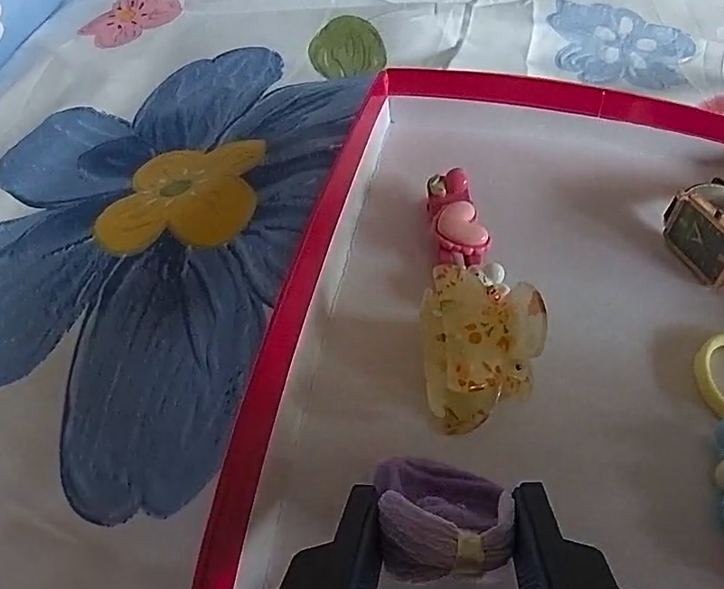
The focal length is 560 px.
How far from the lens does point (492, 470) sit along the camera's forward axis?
141 millimetres

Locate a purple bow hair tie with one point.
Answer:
(444, 532)

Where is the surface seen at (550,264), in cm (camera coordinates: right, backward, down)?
(6.6, -18.8, -1.1)

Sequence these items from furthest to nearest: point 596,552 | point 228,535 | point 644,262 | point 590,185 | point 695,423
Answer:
point 590,185
point 644,262
point 695,423
point 228,535
point 596,552

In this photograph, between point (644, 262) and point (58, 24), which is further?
point (58, 24)

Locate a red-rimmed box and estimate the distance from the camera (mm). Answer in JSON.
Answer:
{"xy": [293, 319], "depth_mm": 155}

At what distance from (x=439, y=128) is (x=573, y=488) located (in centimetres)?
16.5

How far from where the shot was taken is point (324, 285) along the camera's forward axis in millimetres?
176

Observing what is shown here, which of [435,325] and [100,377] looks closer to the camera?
[435,325]

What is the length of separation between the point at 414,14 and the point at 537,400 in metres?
0.295

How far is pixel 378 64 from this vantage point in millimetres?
324

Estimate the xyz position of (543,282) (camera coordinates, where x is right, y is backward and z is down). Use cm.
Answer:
(6.1, -18.3, -0.5)

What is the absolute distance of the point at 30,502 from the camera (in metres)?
0.159

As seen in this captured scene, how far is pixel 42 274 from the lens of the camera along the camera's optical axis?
216 millimetres

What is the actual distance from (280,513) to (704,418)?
0.422 ft

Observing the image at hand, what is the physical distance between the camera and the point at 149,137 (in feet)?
0.918

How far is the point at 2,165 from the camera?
272 mm

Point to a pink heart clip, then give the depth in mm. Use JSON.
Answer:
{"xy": [456, 224], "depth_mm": 188}

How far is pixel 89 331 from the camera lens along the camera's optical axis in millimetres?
200

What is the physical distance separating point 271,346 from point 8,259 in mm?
165
